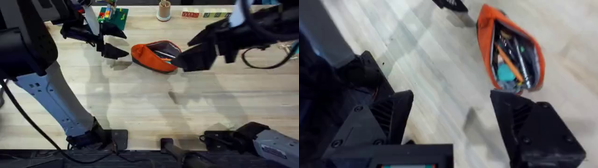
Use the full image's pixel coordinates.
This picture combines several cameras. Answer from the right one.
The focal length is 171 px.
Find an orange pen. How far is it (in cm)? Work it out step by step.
Pixel: (508, 63)
Opposite edges: (495, 43), (523, 81)
Size in pixels = sqrt((523 - 495)^2 + (81 - 43)^2) = 47 px
Real size ≈ 10.8 cm
Distance from the camera = focal length * real size / size in pixels = 171 * 10.8 / 47 = 39.3 cm
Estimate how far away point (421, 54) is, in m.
0.51
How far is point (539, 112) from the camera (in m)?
0.13
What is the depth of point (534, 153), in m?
0.10
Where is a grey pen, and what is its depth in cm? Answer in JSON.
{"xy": [523, 68], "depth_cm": 35.9}
